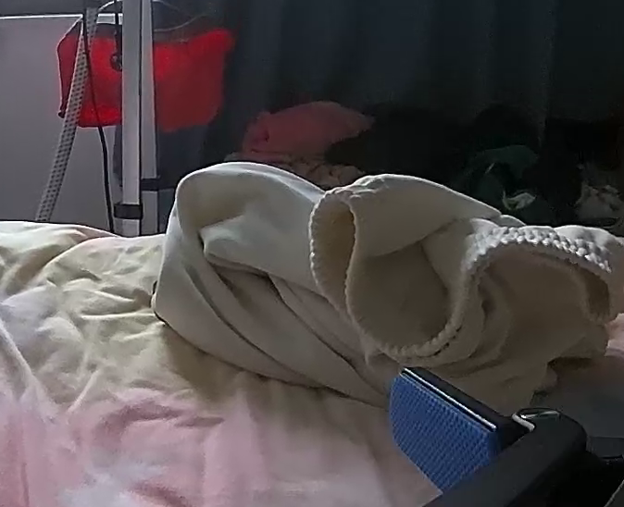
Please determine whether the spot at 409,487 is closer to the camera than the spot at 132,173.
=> yes
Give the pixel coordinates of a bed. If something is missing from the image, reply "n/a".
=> 16,331
